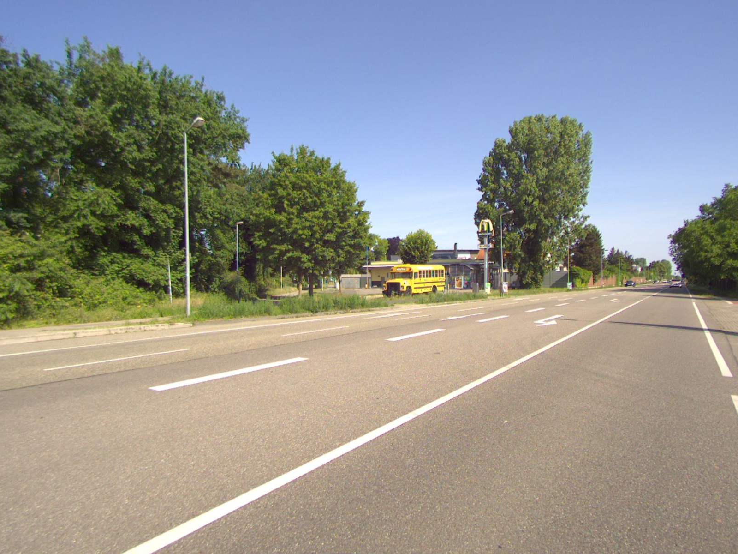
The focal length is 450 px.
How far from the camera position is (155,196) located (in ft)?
92.3

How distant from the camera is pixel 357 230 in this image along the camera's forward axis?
28001 mm

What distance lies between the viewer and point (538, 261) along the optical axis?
7273cm

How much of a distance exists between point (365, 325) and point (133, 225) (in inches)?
861

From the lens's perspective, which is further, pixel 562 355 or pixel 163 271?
pixel 163 271

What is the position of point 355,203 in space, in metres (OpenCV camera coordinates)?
(-0.88, -4.43, 28.72)

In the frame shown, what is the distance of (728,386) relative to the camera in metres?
6.45

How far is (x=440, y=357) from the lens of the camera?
819cm

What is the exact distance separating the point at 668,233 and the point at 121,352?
6145cm

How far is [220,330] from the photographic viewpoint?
13.3 m

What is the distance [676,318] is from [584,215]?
60.6 m

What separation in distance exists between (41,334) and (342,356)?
9963mm

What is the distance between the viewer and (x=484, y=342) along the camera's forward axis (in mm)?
10098

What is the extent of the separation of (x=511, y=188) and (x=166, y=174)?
214ft

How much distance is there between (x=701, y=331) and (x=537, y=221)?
5903 centimetres

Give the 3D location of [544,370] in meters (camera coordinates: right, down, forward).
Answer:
(2.79, 1.43, 7.37)

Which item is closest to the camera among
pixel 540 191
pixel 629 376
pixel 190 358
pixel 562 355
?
pixel 629 376

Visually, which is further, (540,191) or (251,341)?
(540,191)

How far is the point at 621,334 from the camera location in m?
11.9

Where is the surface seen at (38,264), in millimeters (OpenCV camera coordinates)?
(-12320, -447, 16402)

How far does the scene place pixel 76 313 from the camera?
17635 millimetres

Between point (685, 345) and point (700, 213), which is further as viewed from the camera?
point (700, 213)

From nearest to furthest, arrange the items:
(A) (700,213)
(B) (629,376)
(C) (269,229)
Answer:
(B) (629,376)
(C) (269,229)
(A) (700,213)
